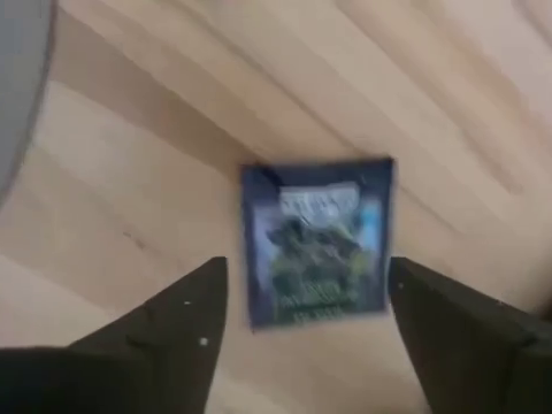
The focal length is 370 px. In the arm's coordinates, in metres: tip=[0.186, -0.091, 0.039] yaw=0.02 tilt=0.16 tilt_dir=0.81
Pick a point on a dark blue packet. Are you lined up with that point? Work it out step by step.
Dark blue packet: pixel (317, 244)
Going straight down, the gripper lands at: (290, 226)
Gap right in the image ≈ 0.013 m
Gap up in the image ≈ -0.009 m
Image right, in the arm's axes = (cos(yaw), sin(yaw)) = (cos(0.02), sin(0.02)) = (1.000, 0.020)
Image up, in the arm's axes = (-sin(yaw), cos(yaw)) = (-0.020, 1.000)
Move = gap right × image right + gap up × image up = 0.013 × (1.000, 0.020) + (-0.009) × (-0.020, 1.000) = (0.013, -0.009) m
Goal = tip + move = (0.186, -0.091) + (0.013, -0.009) = (0.199, -0.100) m
Length of the move = √(0.013² + (-0.009)²) = 0.016 m
Lined up (within 0.02 m)? 0.016 < 0.02, so yes
